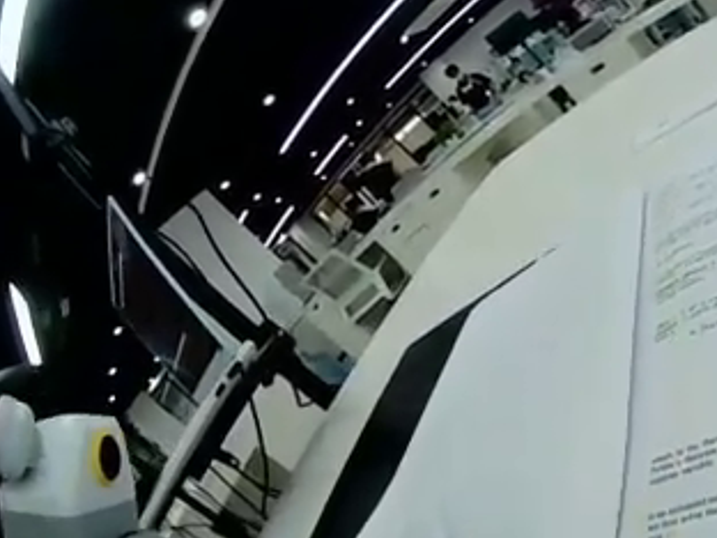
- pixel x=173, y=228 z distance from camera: 480 centimeters
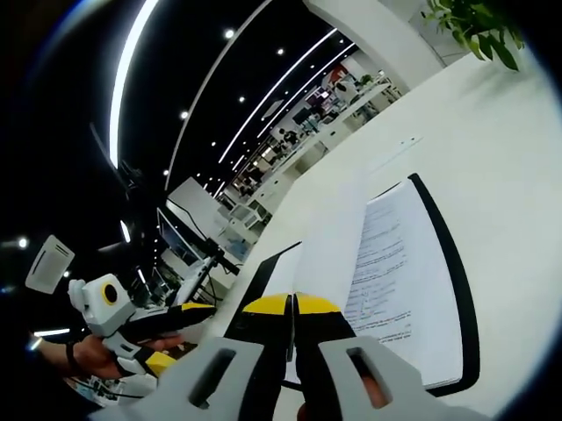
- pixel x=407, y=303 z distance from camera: 13 centimeters
